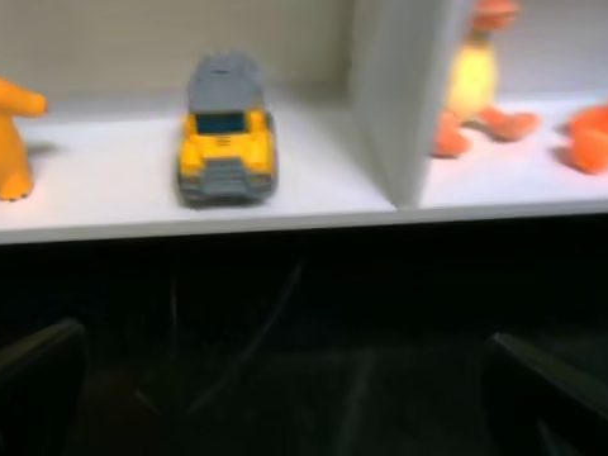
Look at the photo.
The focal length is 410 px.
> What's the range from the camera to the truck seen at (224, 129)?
Roughly 9.7 in
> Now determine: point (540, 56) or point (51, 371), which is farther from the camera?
Point (540, 56)
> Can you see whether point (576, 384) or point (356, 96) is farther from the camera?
Point (356, 96)
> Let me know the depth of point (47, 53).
Roughly 13.7 in
